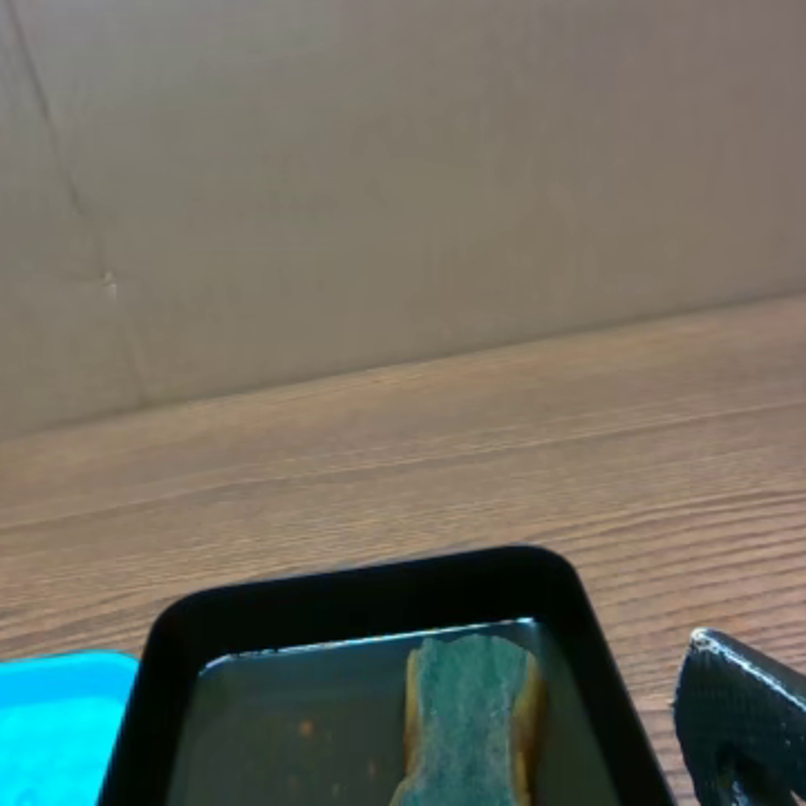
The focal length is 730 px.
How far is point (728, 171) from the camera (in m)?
0.573
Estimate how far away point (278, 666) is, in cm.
34.3
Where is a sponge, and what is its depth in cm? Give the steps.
Pixel: (466, 706)
Edges: (405, 715), (534, 731)
Size in the image = √((534 - 405)² + (731 - 715)²) = 130 px
Actual size ≈ 4.7 cm
Depth = focal length · actual size / size in the image = 730 · 4.7 / 130 = 26.4 cm
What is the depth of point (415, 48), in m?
0.526
